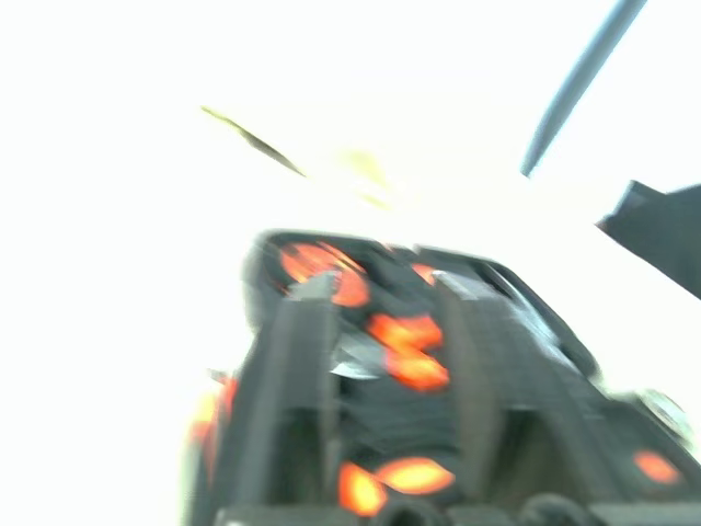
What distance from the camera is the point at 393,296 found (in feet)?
0.820

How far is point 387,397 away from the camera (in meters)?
0.187

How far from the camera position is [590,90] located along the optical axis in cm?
83.1

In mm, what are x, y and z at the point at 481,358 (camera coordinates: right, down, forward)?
(21, 15, 69)

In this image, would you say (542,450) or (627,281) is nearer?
(542,450)

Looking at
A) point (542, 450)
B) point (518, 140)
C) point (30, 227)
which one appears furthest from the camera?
point (518, 140)

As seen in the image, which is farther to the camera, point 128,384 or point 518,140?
point 518,140

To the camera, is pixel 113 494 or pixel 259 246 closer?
pixel 113 494

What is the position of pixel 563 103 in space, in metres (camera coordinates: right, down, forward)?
(0.397, -0.303, 0.806)

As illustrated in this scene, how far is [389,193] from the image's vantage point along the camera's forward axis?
0.423 meters

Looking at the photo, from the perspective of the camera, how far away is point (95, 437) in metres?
0.156

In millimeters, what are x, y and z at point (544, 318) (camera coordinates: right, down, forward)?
(131, 37, 294)

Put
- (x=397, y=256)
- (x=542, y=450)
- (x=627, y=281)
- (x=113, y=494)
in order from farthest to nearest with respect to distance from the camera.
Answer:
(x=627, y=281) → (x=397, y=256) → (x=113, y=494) → (x=542, y=450)

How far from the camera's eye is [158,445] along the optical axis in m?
0.163

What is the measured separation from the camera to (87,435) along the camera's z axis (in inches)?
6.12

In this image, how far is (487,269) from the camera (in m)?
0.332

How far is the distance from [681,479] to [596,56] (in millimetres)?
826

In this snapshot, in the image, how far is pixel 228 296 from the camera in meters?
0.233

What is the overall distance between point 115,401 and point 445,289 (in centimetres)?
14.7

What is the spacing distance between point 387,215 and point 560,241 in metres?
0.275

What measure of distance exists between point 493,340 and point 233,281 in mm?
194

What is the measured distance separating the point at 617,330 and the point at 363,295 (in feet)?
0.976

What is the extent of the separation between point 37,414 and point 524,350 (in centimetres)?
17.0
